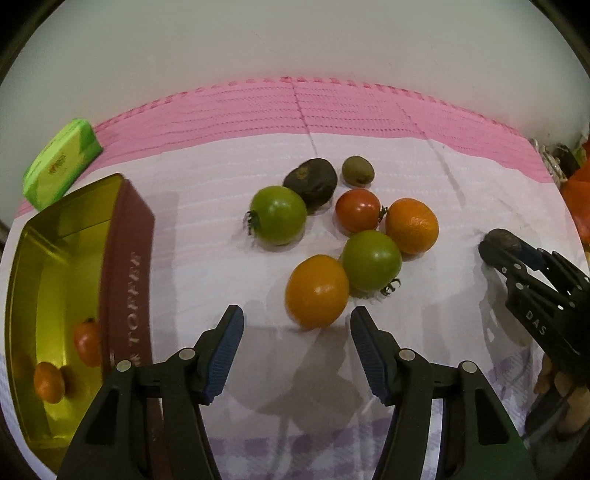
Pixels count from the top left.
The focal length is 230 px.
is the point at column 447, row 245 behind the point at column 267, row 351 depth-wise
(Y/N) -> Y
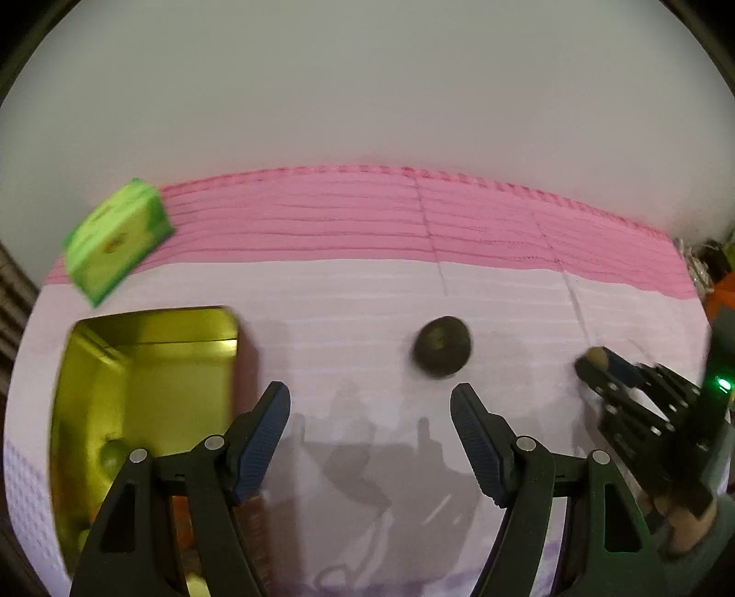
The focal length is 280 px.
is the point at column 368, row 550 behind the point at column 277, row 298 depth-wise
(Y/N) -> N
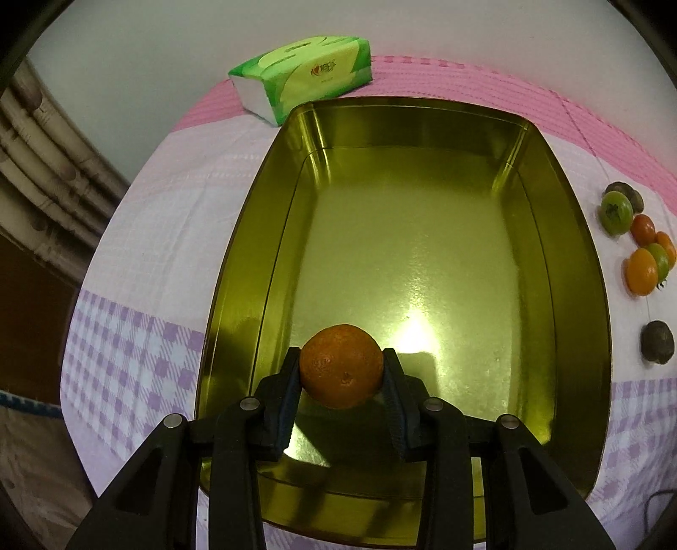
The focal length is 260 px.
is the point at column 131, row 208 behind the point at column 304, row 225 depth-wise
(Y/N) -> Y
